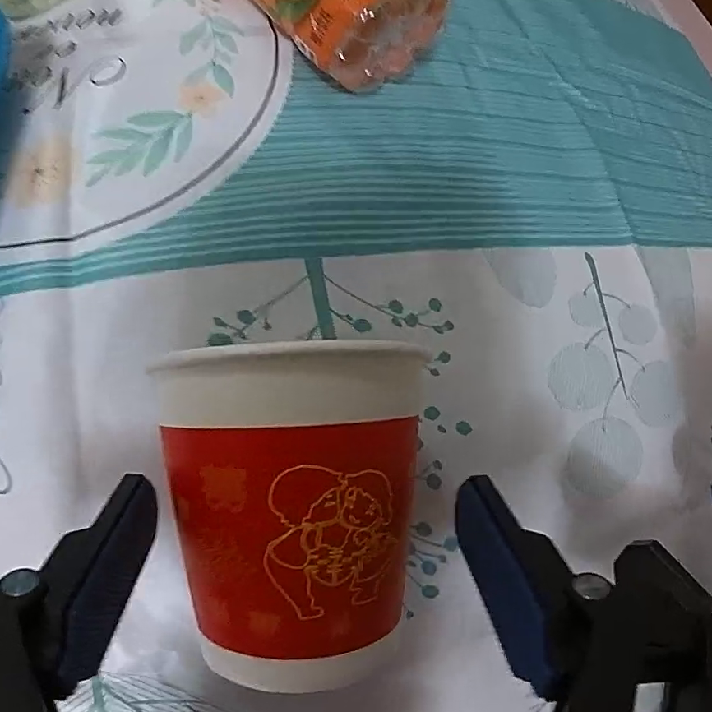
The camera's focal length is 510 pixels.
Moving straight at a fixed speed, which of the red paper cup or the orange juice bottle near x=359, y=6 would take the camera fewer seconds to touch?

the red paper cup

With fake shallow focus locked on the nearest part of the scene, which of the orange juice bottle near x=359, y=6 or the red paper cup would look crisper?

the red paper cup

